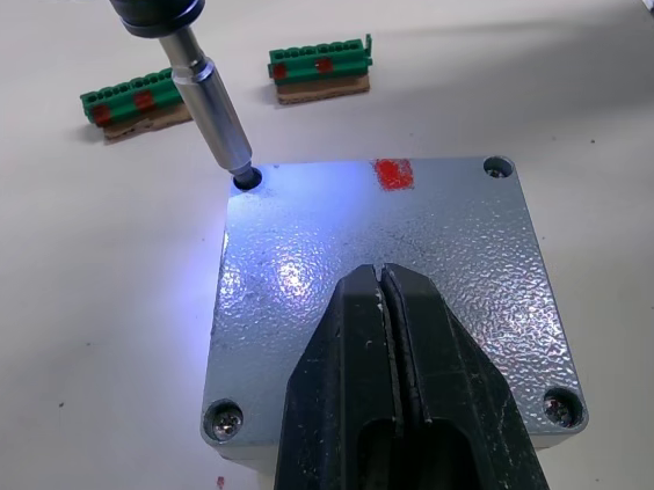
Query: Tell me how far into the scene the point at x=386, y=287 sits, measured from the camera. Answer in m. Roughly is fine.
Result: Maybe 0.09 meters.
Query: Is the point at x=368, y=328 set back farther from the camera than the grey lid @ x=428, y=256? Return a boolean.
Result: False
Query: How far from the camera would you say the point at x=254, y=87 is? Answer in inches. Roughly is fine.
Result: Depth: 8 inches.
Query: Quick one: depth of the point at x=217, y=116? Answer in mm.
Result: Maybe 115 millimeters.
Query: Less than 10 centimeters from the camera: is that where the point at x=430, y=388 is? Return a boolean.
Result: True
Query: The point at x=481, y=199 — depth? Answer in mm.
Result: 119 millimeters, roughly.
